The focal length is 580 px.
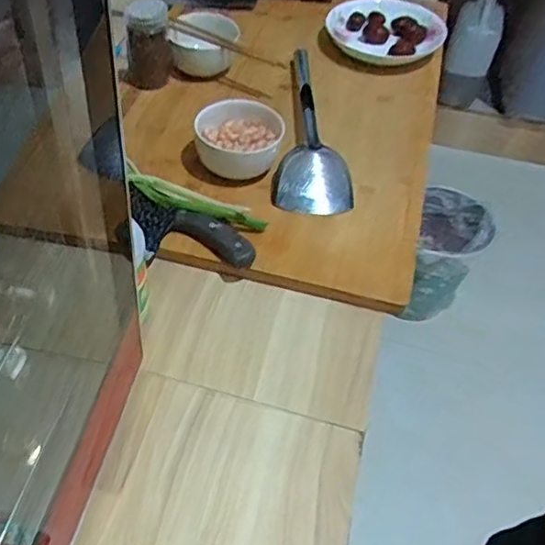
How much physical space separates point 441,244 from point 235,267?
0.97 m

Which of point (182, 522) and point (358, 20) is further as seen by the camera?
point (358, 20)

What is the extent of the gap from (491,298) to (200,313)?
3.727 ft

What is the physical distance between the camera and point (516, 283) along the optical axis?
1598 millimetres

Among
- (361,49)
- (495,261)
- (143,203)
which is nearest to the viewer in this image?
(143,203)

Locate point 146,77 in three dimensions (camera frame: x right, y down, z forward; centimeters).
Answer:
(-18.2, -27.5, 85.7)

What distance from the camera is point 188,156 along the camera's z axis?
756 millimetres

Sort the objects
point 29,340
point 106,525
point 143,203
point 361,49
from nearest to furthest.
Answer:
point 106,525 < point 29,340 < point 143,203 < point 361,49

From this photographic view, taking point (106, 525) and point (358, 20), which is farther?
point (358, 20)

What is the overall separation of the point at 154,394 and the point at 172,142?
0.41 meters

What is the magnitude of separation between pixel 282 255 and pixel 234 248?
0.05 m

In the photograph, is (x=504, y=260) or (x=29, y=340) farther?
(x=504, y=260)

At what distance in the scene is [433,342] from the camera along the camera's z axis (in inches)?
61.39

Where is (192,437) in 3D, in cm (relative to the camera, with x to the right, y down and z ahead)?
(-7.5, 15.4, 52.8)

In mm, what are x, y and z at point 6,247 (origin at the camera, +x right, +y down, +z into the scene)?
(-243, -25, 512)

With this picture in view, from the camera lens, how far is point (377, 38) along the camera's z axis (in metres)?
1.00

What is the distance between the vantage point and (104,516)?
1.522 feet

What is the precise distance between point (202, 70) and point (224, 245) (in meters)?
0.35

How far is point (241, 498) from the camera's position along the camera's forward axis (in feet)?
1.65

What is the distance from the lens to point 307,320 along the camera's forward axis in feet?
2.13

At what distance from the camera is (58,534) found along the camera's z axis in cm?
44.3

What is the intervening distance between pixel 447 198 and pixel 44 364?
1.15 metres

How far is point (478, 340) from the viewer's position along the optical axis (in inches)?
62.66
